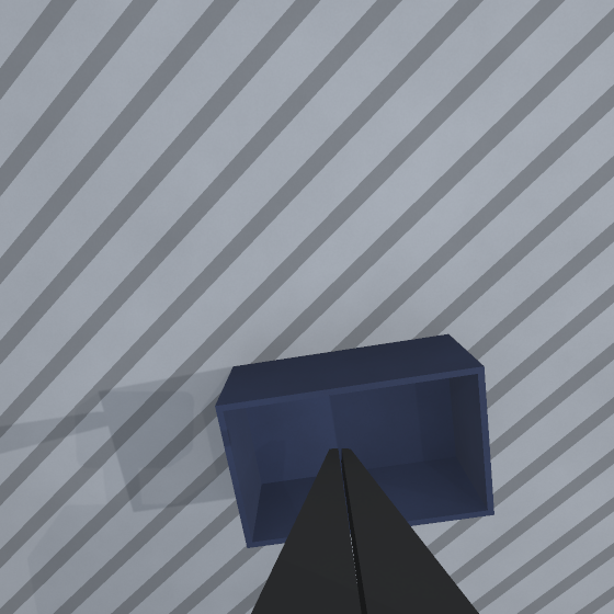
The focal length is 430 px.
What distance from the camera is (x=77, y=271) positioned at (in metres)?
0.185

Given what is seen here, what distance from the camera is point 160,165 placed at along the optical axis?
175 millimetres

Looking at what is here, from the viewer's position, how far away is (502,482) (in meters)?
0.209

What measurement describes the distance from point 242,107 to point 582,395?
195 mm

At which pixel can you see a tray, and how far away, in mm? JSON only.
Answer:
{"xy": [382, 427], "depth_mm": 198}

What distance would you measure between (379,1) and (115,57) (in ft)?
0.337

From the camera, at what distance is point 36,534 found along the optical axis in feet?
0.707

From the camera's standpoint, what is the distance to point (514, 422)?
0.201 metres

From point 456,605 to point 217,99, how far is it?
6.89 inches

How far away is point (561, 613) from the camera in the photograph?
22.7cm

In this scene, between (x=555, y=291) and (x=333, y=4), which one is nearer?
(x=333, y=4)

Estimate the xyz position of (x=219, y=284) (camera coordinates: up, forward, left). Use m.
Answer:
(0.010, 0.186, 0.038)

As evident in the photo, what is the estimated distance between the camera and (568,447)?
0.204 m

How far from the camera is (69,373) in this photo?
196mm

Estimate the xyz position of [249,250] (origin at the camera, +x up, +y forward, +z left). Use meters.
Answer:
(0.024, 0.183, 0.024)

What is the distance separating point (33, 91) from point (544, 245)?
0.709 ft

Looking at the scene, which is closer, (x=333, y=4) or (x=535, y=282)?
(x=333, y=4)
